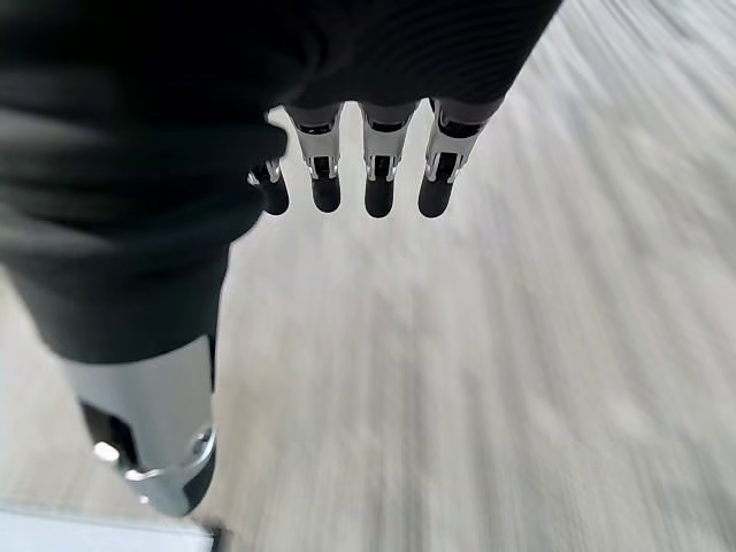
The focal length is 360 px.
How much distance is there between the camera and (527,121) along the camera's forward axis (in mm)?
940

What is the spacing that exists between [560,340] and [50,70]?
28.89 inches

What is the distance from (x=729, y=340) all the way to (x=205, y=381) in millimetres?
745

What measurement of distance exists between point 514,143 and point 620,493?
785 mm

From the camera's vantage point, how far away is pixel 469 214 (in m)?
0.88

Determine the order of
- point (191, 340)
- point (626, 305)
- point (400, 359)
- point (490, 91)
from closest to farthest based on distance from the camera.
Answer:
point (191, 340) → point (490, 91) → point (626, 305) → point (400, 359)

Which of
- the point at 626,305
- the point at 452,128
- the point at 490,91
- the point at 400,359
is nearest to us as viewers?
the point at 490,91

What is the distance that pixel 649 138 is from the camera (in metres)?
0.76

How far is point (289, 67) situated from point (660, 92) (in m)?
1.10

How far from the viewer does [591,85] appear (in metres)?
0.90

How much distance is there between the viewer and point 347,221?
1126mm

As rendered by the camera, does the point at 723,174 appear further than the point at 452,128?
Yes

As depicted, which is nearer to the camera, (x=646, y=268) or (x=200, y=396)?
(x=200, y=396)

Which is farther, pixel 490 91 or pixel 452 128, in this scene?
pixel 452 128

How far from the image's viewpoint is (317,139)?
0.464ft

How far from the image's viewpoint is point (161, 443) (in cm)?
7.5

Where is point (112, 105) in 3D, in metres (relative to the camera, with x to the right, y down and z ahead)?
(-0.029, -0.023, 0.044)

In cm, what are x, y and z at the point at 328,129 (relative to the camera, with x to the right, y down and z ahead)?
(-0.8, -6.2, 13.7)

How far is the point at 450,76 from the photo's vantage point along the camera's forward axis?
0.08 meters

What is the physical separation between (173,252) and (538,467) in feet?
2.18

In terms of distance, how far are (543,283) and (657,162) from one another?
0.34 meters

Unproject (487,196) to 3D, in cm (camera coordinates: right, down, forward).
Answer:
(33.7, -23.6, 88.4)

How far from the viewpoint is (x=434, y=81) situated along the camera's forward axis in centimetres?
7.8
